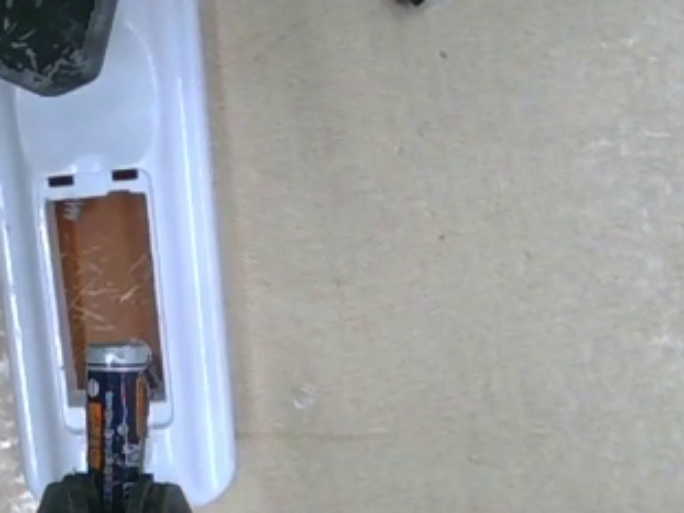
(1) Need to know the nearer one: the surface at column 82, row 234 or the surface at column 597, row 313.
Solution: It looks like the surface at column 82, row 234 is nearer.
(2) I'd like the distance from the camera to the surface at column 388, row 238. A rough figure will do.
Solution: It's roughly 23 centimeters from the lens.
(3) What's the range from the camera to the surface at column 203, row 80? A rough figure will do.
Solution: Estimated at 20 centimeters.
(4) Depth reading at the surface at column 42, row 194? A rough figure will do.
Solution: Maybe 19 centimeters.
(5) Tell me how far it is between the surface at column 597, row 313 and the surface at column 42, row 194. A rough figure will do.
Solution: I'd say 13 centimeters.
(6) Distance from camera to the surface at column 350, row 150: does it exceed 10 centimeters? (yes/no)
Solution: Yes.
(7) Could you tell me how far apart the surface at column 350, row 150 and the surface at column 82, row 234 really are? A rough figure will do.
Solution: About 6 centimeters apart.
